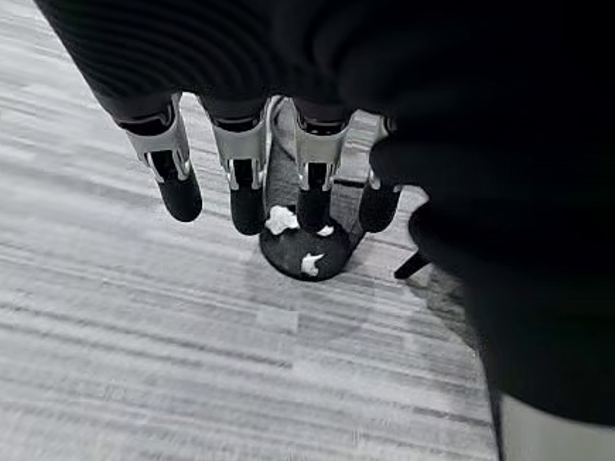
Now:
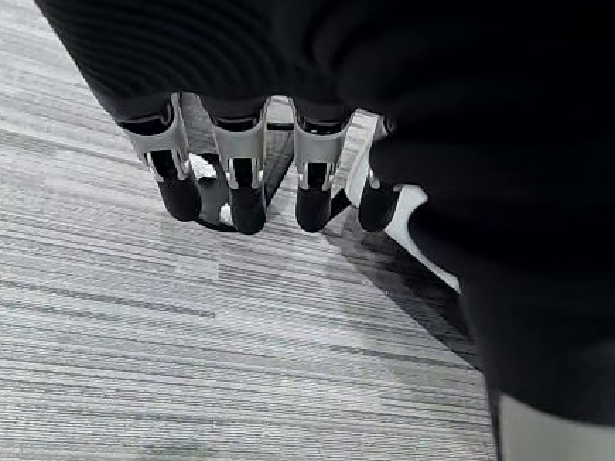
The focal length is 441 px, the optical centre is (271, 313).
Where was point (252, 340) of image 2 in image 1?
[329, 394]
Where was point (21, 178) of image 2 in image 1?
[126, 230]
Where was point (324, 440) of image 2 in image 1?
out of view
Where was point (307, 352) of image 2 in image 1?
[387, 412]
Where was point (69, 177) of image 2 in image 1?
[167, 229]
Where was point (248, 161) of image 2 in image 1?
on the gripper
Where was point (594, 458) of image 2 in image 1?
on the gripper
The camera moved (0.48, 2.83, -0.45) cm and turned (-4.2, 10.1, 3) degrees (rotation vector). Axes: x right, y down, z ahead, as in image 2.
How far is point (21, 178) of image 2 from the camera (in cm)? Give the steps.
Match in image 1: (126, 230)
Lens distortion: small
Without the rotation = (126, 230) rotated by (4.2, -10.1, -3) degrees = (24, 198)
Shift in y = 198 - 178 = 20 px
Pixels from centre = 198 - 313 = -115 px
Depth = (focal length * move down - pixels from centre * move ahead) / shift = (441 * 2.83 - (-115) * (-0.45)) / 20 = (1248.03 - 51.75) / 20 = 1196.28 / 20 = 59.8 cm
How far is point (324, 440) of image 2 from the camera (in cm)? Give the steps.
Match in image 1: out of view, so can't triangulate
Estimated depth: about 58.0 cm
